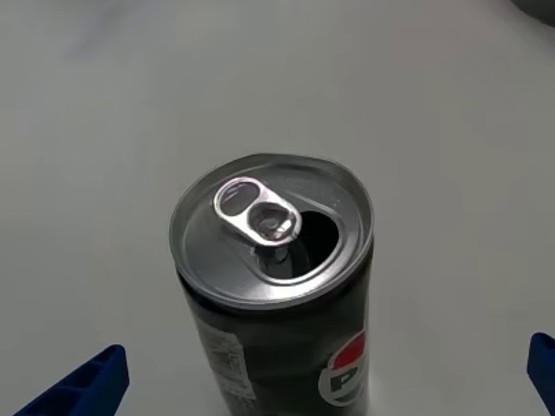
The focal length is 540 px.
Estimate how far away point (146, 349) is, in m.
0.223
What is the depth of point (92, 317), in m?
0.234
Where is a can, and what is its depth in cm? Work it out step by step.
Position in the image: (276, 278)
Edges: (189, 306), (367, 306)
Apparent size = 367 - 189 = 178 px
Actual size ≈ 4.5 cm
Distance = focal length * actual size / apparent size = 540 * 4.5 / 178 = 13.7 cm
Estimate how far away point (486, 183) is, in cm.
28.9
